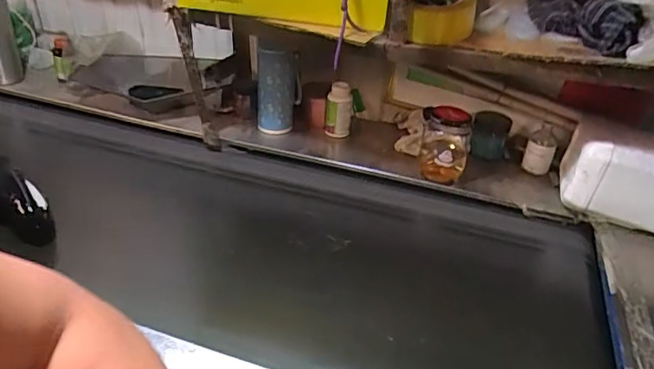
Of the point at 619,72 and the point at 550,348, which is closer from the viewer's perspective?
the point at 550,348

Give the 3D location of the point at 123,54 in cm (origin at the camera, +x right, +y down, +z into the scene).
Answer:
(-47.2, -30.2, 121.5)

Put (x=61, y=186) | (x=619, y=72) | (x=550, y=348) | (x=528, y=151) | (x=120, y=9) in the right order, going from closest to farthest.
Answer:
(x=550, y=348) < (x=619, y=72) < (x=61, y=186) < (x=528, y=151) < (x=120, y=9)

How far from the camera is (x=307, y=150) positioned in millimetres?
1034

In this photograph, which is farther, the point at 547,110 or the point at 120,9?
the point at 120,9

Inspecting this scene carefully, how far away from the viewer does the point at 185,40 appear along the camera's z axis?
0.916 meters

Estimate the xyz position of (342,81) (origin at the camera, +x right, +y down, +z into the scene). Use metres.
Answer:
(0.031, -0.212, 1.083)

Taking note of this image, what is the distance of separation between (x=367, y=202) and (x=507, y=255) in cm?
25.1

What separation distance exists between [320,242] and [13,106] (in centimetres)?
78.5

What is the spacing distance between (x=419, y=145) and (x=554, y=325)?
0.448 m

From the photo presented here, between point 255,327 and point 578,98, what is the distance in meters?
0.735

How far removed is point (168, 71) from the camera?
1.242 meters

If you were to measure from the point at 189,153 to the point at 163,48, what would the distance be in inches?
14.40

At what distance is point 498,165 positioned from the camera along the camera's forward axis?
3.415 ft

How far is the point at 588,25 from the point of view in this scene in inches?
31.22

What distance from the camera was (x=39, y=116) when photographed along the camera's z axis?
110.8cm

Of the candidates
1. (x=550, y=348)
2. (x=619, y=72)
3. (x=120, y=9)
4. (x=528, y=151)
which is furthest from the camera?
(x=120, y=9)

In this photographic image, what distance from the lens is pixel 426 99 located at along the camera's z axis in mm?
1106

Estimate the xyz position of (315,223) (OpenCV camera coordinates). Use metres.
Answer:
(-0.019, 0.064, 0.858)

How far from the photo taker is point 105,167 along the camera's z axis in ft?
3.180

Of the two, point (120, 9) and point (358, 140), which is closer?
point (358, 140)

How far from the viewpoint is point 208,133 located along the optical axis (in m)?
1.013

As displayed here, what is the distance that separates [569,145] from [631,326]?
40.4 cm
